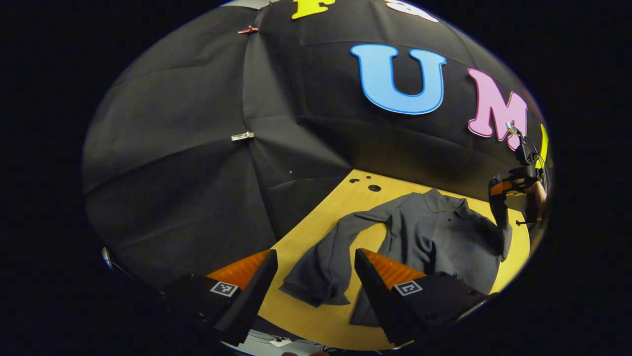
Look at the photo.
For the log: distance between the spot at [291, 145] and the grey garment @ [434, 232] in centimetres? Tell me briefly.
Answer:
Around 65.9 centimeters.
What's the camera depth reading for the spot at [334, 202] in centimetres? Tell me briefly.
Answer:
It's about 50.4 centimeters away.
What is the distance between the camera and the spot at [291, 145] in centimetres? Tell me briefly.
Answer:
I'd say 67.5 centimeters.
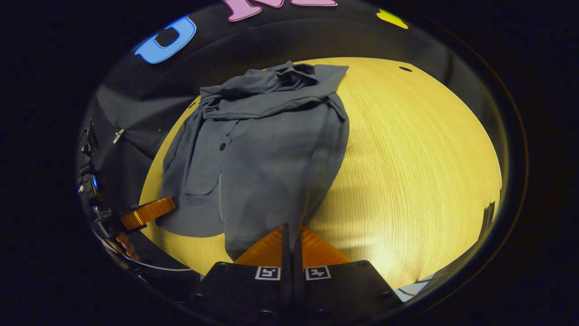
For the log: distance between the spot at [267, 97] and the round wooden table @ [407, 158] in centimetres? Tell me briefly.
Answer:
Around 31.8 centimeters.
What's the camera depth reading for the spot at [267, 97] in centimetres? Tell me briefly.
Answer:
It's about 30.7 centimeters away.
What is the distance between the camera and the round wooden table @ [407, 158] in centimetres? Tell me briefly.
Answer:
I'd say 15.0 centimeters.
